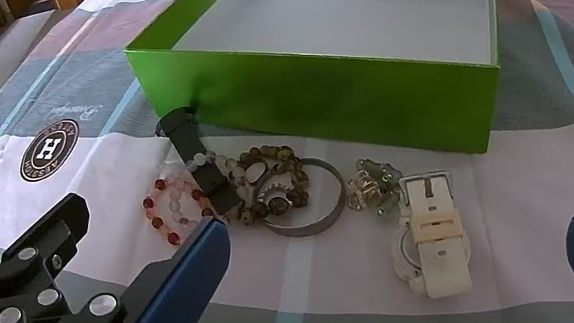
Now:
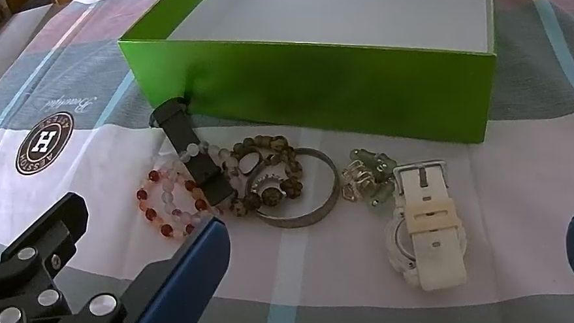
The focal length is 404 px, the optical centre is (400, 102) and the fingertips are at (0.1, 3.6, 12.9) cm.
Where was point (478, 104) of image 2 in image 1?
[482, 115]
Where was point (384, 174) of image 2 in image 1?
[390, 184]
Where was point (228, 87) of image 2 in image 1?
[234, 97]
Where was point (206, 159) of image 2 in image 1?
[213, 169]
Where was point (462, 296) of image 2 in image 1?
[465, 303]
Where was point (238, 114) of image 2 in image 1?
[244, 124]
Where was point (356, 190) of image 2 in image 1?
[362, 200]
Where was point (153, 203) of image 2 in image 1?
[159, 212]
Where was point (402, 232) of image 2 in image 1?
[408, 241]
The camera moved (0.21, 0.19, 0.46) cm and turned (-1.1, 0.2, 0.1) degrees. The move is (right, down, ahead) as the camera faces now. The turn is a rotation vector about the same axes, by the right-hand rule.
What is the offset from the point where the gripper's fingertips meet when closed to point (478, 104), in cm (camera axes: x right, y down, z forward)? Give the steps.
In image 1: (482, 115)
Lens distortion: small
Corrected for the turn = (482, 115) rotated by (1.1, -0.2, -0.1) degrees = (481, 107)
Disparity in x = 481 - 478 = 3 px, too small to triangulate
Depth by eye ≈ 24.0 cm
Right of the camera = (x - centre x) · depth / focal length = (478 - 400) · 24.0 / 404 = 4.6 cm
Down from the camera = (y - centre y) · depth / focal length = (104 - 102) · 24.0 / 404 = 0.1 cm
Offset = (right, down, depth) - fingertips = (4.6, 0.1, 24.0) - (0.1, 3.6, 12.9) = (4.5, -3.5, 11.1) cm
Would closing now pinch that exact spot? no
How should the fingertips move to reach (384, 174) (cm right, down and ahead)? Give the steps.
In image 1: (390, 184)
Lens distortion: small
Corrected for the turn = (390, 184) rotated by (1.1, -0.2, -0.1) degrees = (389, 176)
Disparity in x = 389 - 384 = 5 px, too small to triangulate
Depth by eye ≈ 23.5 cm
Right of the camera = (x - centre x) · depth / focal length = (384 - 400) · 23.5 / 404 = -0.9 cm
Down from the camera = (y - centre y) · depth / focal length = (174 - 102) · 23.5 / 404 = 4.2 cm
Offset = (right, down, depth) - fingertips = (-0.9, 4.2, 23.5) - (0.1, 3.6, 12.9) = (-1.0, 0.6, 10.6) cm
Would closing now pinch that exact spot? no
